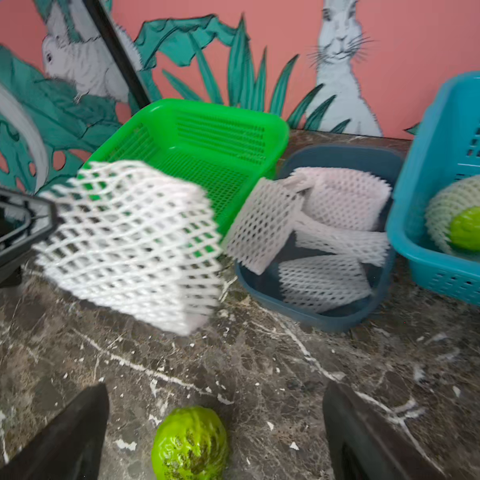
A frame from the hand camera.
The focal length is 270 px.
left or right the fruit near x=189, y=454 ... Left.
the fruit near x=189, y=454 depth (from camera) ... 10 inches.
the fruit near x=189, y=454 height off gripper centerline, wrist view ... Down: 7 inches.
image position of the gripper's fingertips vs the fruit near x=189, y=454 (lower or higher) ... Higher.
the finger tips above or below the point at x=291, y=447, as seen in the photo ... Above.
